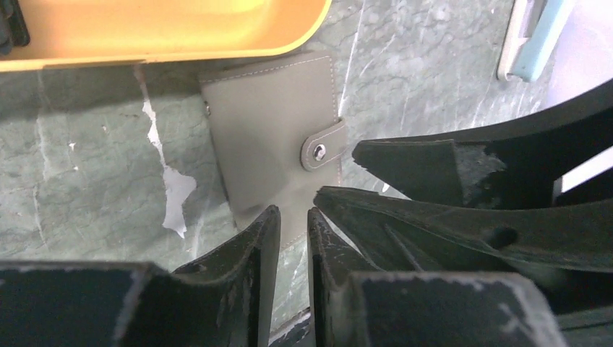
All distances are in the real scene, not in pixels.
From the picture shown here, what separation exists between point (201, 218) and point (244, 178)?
0.104 ft

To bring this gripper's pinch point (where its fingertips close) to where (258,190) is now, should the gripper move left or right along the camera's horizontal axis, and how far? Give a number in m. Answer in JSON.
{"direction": "left", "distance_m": 0.022}

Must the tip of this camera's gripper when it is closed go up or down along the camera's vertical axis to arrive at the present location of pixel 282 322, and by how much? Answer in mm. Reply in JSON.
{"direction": "down", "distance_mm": 92}

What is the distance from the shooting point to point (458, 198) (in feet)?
0.508

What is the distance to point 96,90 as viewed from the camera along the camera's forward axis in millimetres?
124

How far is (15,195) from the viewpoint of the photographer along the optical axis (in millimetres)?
116

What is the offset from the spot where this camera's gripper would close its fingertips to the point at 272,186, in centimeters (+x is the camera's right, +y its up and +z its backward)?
(-1.4, 1.1, -3.9)

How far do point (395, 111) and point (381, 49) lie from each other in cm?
5.2

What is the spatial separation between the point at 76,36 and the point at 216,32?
0.179 ft

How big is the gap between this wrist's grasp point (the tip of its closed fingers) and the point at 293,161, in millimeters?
50

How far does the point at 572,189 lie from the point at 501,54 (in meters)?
0.295

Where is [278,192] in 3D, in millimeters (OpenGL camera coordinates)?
(-17, -11, -192)

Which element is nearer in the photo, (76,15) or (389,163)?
(76,15)

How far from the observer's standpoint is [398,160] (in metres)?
0.162

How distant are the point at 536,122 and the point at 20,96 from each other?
7.71 inches

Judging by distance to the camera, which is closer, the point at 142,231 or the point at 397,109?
the point at 142,231

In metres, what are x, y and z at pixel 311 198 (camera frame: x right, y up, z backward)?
(0.004, -0.015, -0.210)

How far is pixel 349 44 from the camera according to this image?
203 millimetres

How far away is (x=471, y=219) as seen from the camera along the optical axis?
0.340 feet

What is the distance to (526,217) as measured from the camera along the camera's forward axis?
9.3 cm

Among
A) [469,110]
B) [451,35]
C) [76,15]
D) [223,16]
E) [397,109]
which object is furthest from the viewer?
[469,110]

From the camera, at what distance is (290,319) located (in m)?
0.238

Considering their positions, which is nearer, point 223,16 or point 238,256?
point 238,256

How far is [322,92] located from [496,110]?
0.977 ft

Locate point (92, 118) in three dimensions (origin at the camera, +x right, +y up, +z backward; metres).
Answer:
(-0.086, 0.023, -0.125)

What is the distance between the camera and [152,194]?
0.486 feet

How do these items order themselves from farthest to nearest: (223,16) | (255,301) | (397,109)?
(397,109) > (223,16) > (255,301)
